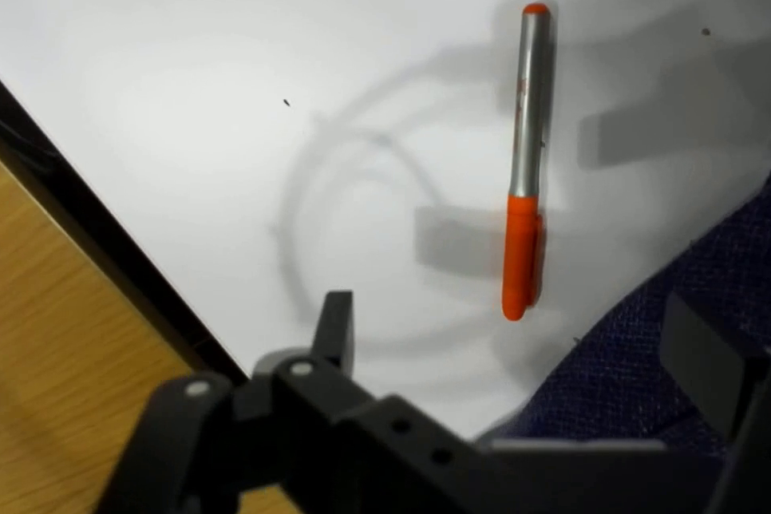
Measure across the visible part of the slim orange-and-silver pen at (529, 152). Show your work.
Physical span ≈ 13.7 cm
Opposite edges: (518, 320), (540, 3)
Span in pixels = √((540 - 518)² + (320 - 3)²) = 318 px
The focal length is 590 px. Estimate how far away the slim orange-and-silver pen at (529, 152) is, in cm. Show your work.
Depth = focal length × physical span / span in pixels = 590 × 13.7 / 318 = 25.4 cm
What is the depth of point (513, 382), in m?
0.299
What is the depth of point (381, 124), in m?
0.253
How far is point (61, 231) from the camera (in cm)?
30.7
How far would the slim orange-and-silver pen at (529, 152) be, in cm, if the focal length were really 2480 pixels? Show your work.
Depth = focal length × physical span / span in pixels = 2480 × 13.7 / 318 = 106.8 cm
